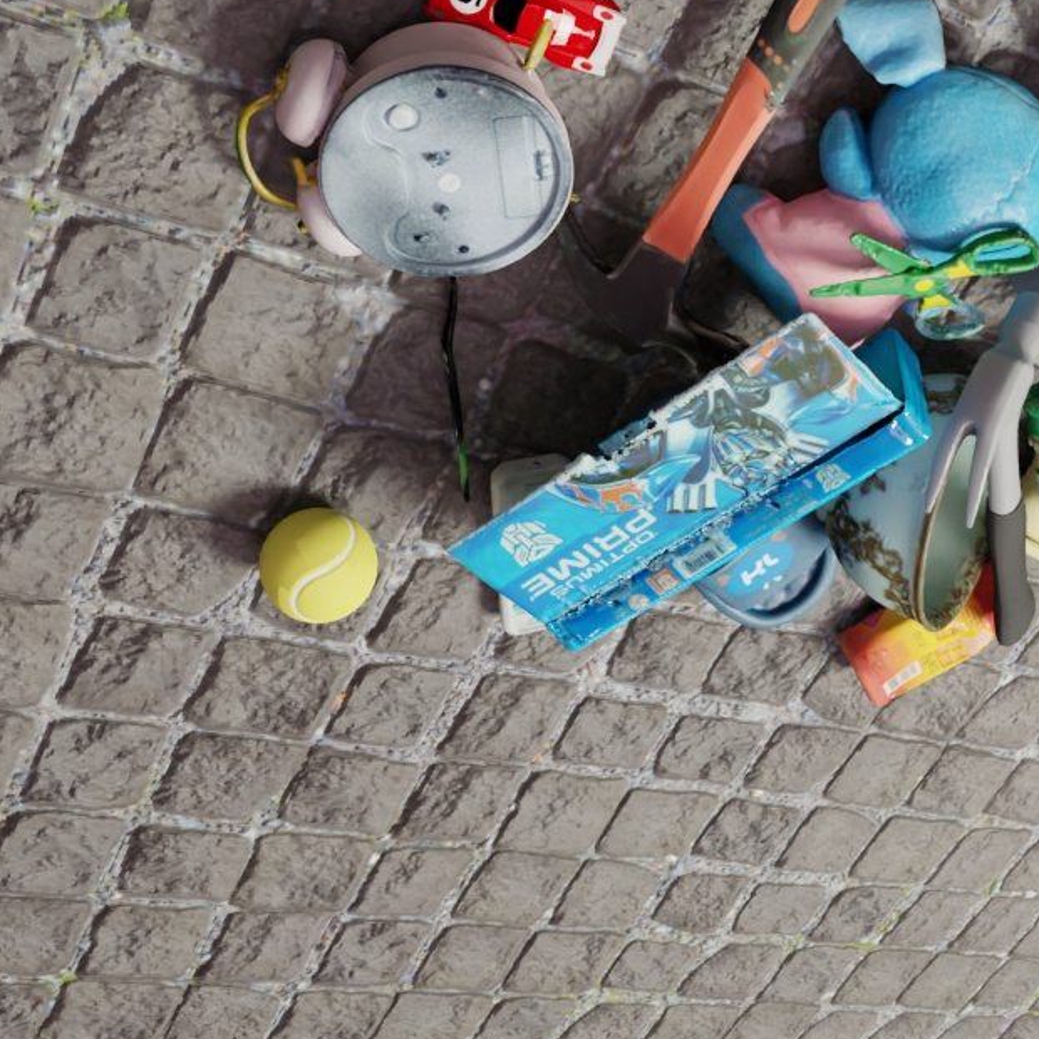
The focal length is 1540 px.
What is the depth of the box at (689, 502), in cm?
83.1
